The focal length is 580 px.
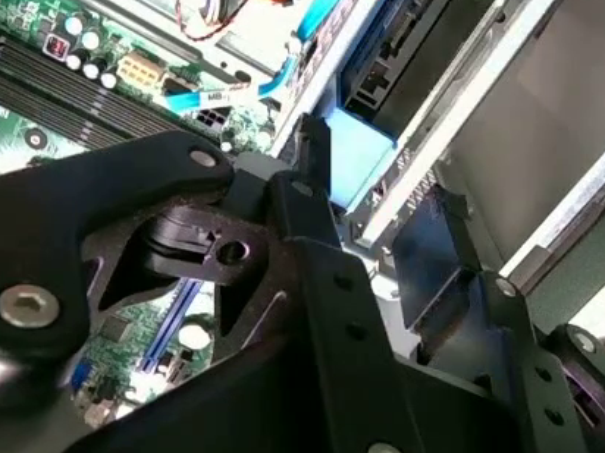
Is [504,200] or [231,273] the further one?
[504,200]

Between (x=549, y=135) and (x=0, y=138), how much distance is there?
28.4cm

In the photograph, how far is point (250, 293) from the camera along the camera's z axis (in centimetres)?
11.0

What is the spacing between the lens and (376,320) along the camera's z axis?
0.085m

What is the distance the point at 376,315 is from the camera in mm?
86

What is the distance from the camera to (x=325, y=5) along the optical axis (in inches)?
8.91

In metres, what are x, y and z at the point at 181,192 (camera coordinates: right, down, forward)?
(-0.020, -0.006, 0.097)

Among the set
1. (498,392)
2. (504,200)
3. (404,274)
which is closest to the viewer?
(498,392)

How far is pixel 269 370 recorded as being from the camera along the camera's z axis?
0.078 metres

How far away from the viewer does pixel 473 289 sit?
117 millimetres

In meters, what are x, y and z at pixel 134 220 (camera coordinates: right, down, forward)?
(-0.025, -0.001, 0.090)

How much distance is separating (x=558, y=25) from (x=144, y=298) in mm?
245

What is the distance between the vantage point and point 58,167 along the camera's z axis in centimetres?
8.9

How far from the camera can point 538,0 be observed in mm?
149

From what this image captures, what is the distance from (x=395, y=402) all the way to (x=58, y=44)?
0.925 feet

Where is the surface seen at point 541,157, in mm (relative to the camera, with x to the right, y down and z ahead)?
(98, -28, 231)

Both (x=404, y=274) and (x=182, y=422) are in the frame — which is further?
(x=404, y=274)

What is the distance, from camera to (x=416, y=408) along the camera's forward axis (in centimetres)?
8.2

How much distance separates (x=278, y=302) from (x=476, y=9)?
10.4cm

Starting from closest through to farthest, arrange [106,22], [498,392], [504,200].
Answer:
[498,392], [504,200], [106,22]

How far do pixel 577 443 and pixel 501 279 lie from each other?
1.76 inches

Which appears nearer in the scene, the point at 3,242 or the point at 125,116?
the point at 3,242

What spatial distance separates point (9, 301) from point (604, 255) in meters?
0.157
